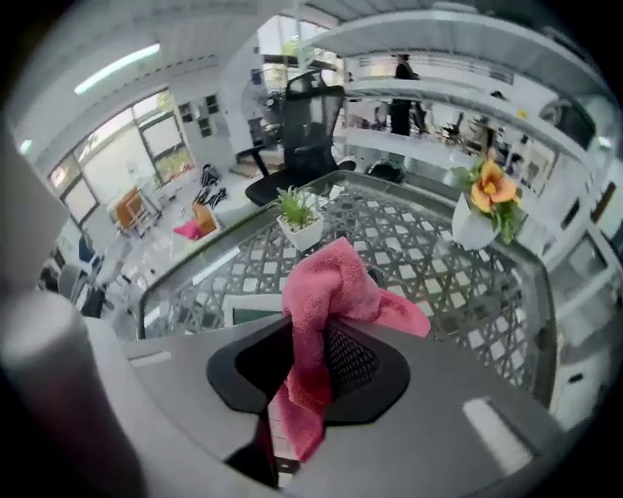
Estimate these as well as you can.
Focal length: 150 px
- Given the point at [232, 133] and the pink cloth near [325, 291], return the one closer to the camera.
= pink cloth near [325, 291]
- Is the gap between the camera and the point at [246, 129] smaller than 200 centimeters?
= no
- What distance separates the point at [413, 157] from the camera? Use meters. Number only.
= 0.694
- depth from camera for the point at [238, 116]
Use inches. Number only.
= 101.0
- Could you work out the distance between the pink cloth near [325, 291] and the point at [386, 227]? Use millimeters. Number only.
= 222
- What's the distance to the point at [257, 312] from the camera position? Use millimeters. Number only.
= 124
